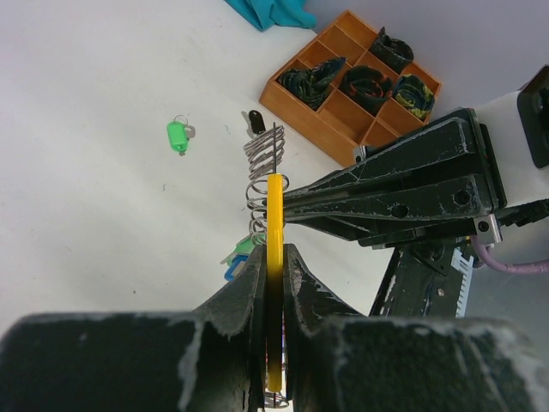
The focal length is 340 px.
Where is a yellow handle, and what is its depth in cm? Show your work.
Position in the image: (275, 218)
Opposite edges: (273, 391), (275, 173)
Size in the image = √((275 − 273)² + (391 − 173)²) = 218 px
Physical size ≈ 7.2 cm
Depth = focal length × physical size / size in the image = 340 × 7.2 / 218 = 11.2 cm
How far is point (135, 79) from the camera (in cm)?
46.6
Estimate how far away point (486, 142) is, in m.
0.18
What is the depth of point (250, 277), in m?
0.10
